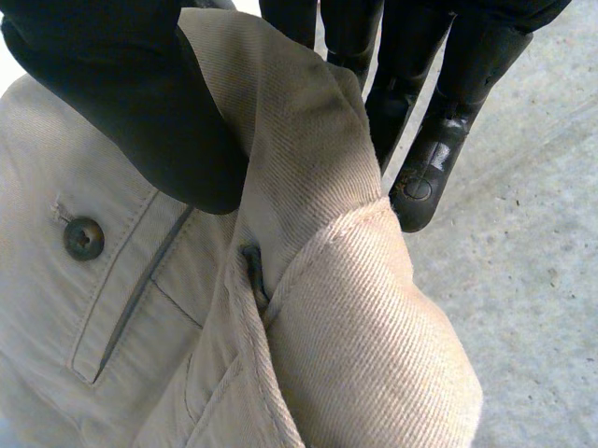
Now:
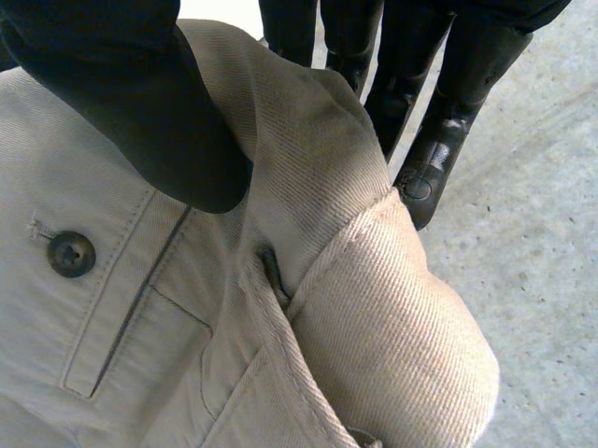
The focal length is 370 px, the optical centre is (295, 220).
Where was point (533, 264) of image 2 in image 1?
[564, 260]
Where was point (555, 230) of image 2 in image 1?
[588, 225]
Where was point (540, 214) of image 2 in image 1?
[572, 208]
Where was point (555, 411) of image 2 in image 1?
[584, 409]
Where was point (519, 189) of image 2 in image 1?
[550, 182]
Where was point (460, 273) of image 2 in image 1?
[487, 267]
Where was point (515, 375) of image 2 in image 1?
[542, 372]
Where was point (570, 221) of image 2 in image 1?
out of view
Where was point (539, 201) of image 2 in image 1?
[572, 195]
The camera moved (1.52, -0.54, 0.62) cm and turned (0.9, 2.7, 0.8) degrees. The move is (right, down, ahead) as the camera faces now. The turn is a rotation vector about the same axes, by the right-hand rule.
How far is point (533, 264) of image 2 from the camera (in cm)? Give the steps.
In image 1: (564, 260)
Lens distortion: small
Without the rotation = (564, 260) rotated by (-0.9, -2.7, -0.8) degrees = (539, 261)
Disparity in x = 539 − 533 = 6 px, too small to triangulate
Depth ≈ 61.7 cm
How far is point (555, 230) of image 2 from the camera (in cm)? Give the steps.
In image 1: (588, 225)
Lens distortion: small
Without the rotation = (588, 225) rotated by (-0.9, -2.7, -0.8) degrees = (561, 227)
Disparity in x = 561 − 555 = 6 px, too small to triangulate
Depth ≈ 61.2 cm
